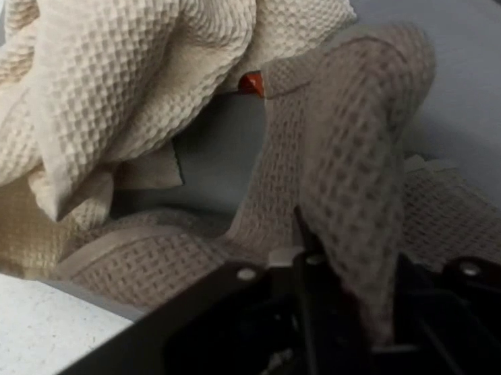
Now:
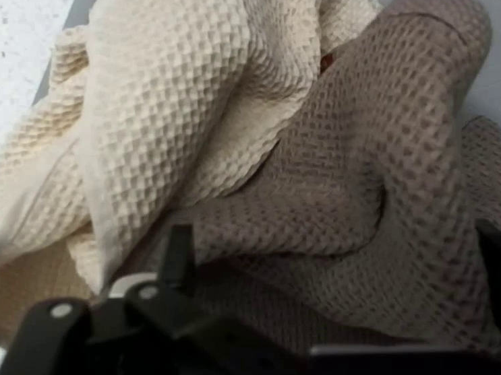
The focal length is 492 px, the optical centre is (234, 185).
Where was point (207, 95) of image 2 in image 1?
[142, 46]
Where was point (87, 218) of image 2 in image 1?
[40, 158]
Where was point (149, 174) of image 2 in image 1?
[91, 117]
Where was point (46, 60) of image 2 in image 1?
[0, 3]
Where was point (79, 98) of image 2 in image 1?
[31, 48]
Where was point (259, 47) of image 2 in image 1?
[191, 1]
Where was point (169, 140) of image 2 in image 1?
[108, 87]
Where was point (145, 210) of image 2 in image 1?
[89, 149]
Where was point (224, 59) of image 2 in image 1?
[157, 13]
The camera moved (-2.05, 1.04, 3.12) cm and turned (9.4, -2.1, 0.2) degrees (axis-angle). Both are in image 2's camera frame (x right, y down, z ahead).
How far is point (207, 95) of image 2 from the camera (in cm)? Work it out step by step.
Match in image 1: (142, 46)
Lens distortion: small
With the camera's turn undone = (142, 46) rotated by (-9.4, 2.1, -0.2) degrees = (163, 131)
Disparity in x = 163 - 207 = -44 px
Pixels from centre = 163 - 234 = -71 px
Depth = (focal length * move right - pixels from centre * move ahead) / disparity = (492 * (-2.05) - (-71) * 3.12) / (-44) = (-1008.6 - (-221.52)) / (-44) = -787.08 / (-44) = 17.9 cm
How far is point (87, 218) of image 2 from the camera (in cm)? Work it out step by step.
Match in image 1: (40, 158)
Lens distortion: small
With the camera's turn undone = (40, 158) rotated by (-9.4, 2.1, -0.2) degrees = (60, 239)
Disparity in x = 60 - 87 = -27 px
Pixels from centre = 60 - 234 = -174 px
Depth = (focal length * move right - pixels from centre * move ahead) / disparity = (492 * (-2.05) - (-174) * 3.12) / (-27) = (-1008.6 - (-542.88)) / (-27) = -465.72 / (-27) = 17.2 cm
